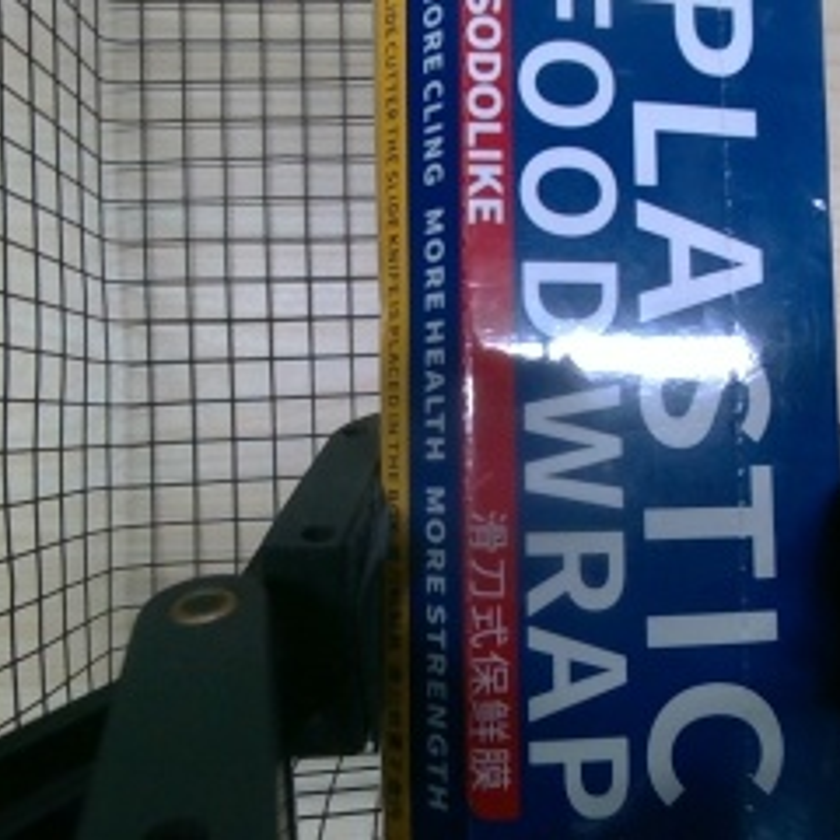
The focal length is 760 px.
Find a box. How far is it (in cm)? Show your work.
Pixel: (610, 449)
Edge pixels: (383, 421), (835, 417)
Apparent size = sqrt((835 - 383)**2 + (421 - 417)**2) = 452 px
Actual size ~ 5.1 cm
Depth = focal length * actual size / apparent size = 760 * 5.1 / 452 = 8.6 cm
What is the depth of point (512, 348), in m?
0.081
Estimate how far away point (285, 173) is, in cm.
24.8
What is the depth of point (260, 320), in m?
0.248
